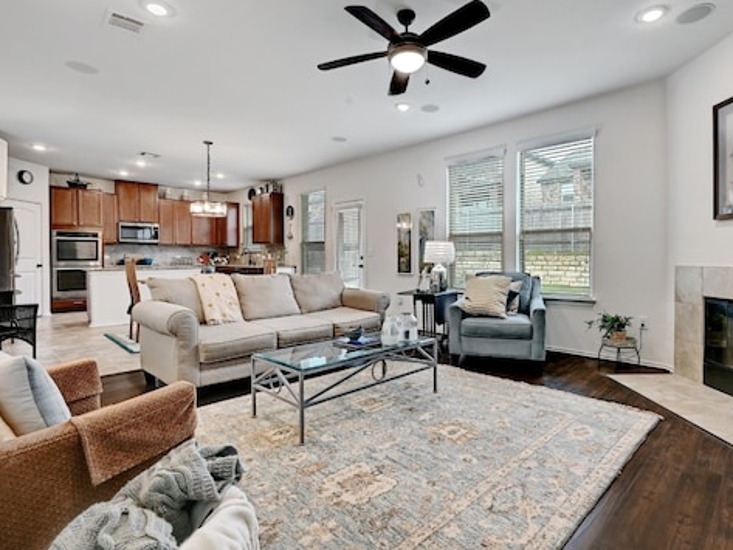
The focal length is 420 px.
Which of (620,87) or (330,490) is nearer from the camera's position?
(330,490)

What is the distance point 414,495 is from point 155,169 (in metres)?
7.57

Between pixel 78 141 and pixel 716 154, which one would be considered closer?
pixel 716 154

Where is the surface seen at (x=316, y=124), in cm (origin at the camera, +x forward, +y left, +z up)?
(504, 57, 181)

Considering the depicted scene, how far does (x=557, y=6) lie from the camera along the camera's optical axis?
8.30 ft

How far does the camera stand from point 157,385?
11.9 feet

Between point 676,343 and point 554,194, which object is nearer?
point 676,343

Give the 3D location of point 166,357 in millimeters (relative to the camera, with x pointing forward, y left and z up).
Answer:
(3298, 1467, -605)

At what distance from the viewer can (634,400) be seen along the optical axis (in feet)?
9.58

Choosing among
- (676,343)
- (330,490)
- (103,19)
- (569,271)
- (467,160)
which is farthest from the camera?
(467,160)

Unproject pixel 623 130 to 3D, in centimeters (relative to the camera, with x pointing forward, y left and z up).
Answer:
(382, -252, 141)

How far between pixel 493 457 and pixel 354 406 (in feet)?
3.54

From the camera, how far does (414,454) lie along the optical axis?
7.35 feet

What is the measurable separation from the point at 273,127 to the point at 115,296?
361 cm

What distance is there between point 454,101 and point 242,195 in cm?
683

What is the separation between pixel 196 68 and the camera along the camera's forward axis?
3.62 m

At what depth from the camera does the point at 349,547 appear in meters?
1.59

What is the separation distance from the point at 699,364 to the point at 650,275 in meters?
0.90

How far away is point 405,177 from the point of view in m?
6.00

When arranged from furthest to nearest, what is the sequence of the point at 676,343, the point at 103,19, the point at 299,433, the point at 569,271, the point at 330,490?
1. the point at 569,271
2. the point at 676,343
3. the point at 103,19
4. the point at 299,433
5. the point at 330,490

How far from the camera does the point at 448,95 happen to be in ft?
13.2

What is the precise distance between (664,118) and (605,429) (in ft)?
9.66

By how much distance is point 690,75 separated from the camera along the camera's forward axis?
3224 mm
